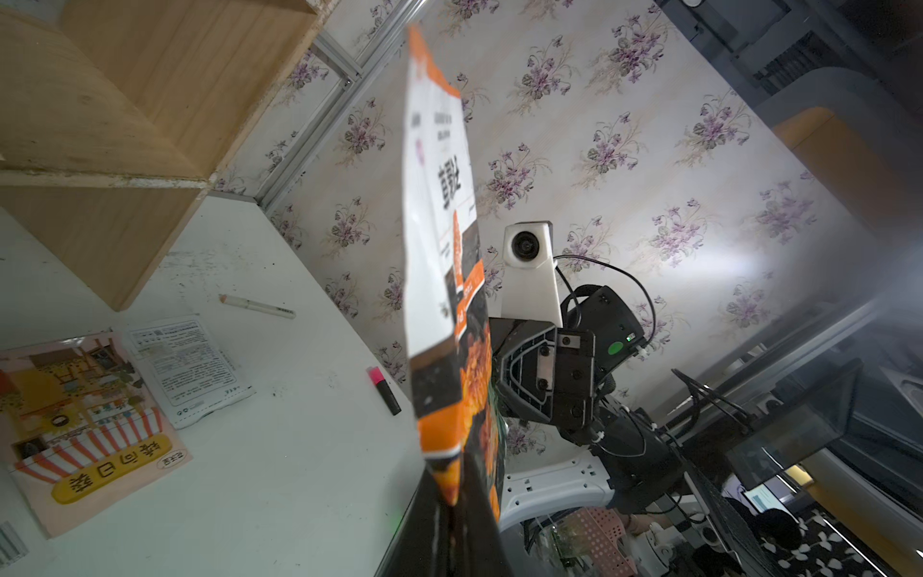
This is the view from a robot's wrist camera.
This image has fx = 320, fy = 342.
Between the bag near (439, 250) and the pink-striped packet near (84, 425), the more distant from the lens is the pink-striped packet.
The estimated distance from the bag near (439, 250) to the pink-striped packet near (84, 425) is 0.457 m.
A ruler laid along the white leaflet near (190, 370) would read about 0.139 m.
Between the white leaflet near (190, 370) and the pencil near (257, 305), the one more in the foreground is the white leaflet.
